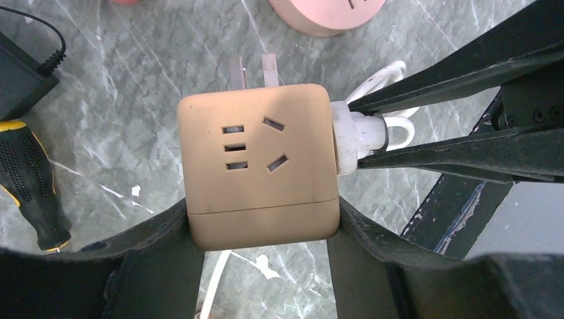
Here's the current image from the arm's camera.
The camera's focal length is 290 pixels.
Q: Can you estimate how wide the tan cube socket actually is?
A: 0.054 m.
Q: The pink adapter at <322, 18> — depth?
A: 0.203 m.
Q: From the pink adapter at <322, 18>, how far is the tan cube socket at <257, 149>?
A: 0.146 m.
Q: How far back from the lens is the tan cube socket?
A: 0.101 m.
